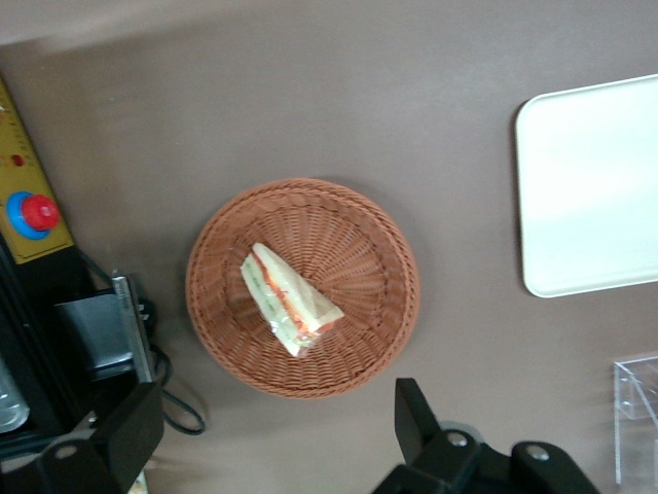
<question>At what distance from the camera does pixel (x=475, y=449) appear?</question>
<answer>Pixel (x=475, y=449) has a depth from the camera of 10.1 cm.</answer>
<question>Guess how far pixel (x=505, y=352) is from the lens.</question>
<answer>From the lens, pixel (x=505, y=352) is about 57.5 cm away.</answer>
<question>Give me the depth of pixel (x=57, y=125).</question>
<answer>Pixel (x=57, y=125) lies at roughly 50.3 cm from the camera.</answer>
<question>Is it more than 90 cm from the camera to pixel (x=132, y=155)? True or false?</question>
<answer>false</answer>
<question>So how far is pixel (x=132, y=155) from pixel (x=57, y=125)?</question>
<answer>Pixel (x=57, y=125) lies at a distance from pixel (x=132, y=155) of about 9.9 cm.</answer>
<question>Estimate depth: pixel (x=418, y=106).</question>
<answer>Pixel (x=418, y=106) lies at roughly 49.1 cm from the camera.</answer>
